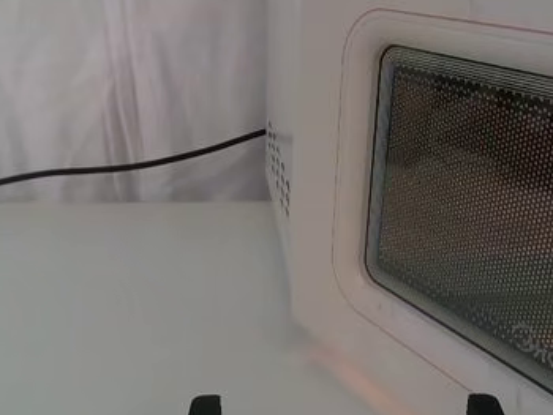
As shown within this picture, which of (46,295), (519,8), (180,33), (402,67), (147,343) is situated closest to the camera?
(519,8)

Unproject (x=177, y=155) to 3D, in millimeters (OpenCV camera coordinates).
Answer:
(-105, -56, 675)

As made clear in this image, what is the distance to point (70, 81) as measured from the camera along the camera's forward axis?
63.8 centimetres

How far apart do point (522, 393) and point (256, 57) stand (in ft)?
1.542

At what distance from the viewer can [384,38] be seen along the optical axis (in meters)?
0.284

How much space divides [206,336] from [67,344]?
0.090 metres

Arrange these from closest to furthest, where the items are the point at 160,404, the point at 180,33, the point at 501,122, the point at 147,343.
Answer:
the point at 501,122, the point at 160,404, the point at 147,343, the point at 180,33

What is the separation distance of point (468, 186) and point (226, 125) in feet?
1.421

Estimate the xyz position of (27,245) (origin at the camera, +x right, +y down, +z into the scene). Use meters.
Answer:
(-0.212, 0.032, 0.544)

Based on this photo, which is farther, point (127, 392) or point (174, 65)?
point (174, 65)

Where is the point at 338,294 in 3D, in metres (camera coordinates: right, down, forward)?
(0.036, 0.050, 0.359)

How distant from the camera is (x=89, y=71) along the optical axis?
0.637 metres

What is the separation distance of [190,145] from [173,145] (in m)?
0.018

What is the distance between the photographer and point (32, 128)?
2.138ft

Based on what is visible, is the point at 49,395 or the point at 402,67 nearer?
the point at 402,67

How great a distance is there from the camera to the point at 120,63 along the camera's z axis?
0.637 m

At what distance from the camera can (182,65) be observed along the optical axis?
64.3 centimetres

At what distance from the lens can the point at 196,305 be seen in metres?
0.454

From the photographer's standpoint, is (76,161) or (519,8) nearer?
(519,8)

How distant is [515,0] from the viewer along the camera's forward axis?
0.725ft

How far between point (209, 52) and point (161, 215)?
175mm

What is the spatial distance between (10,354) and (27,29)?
0.349m

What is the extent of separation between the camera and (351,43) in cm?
30.9
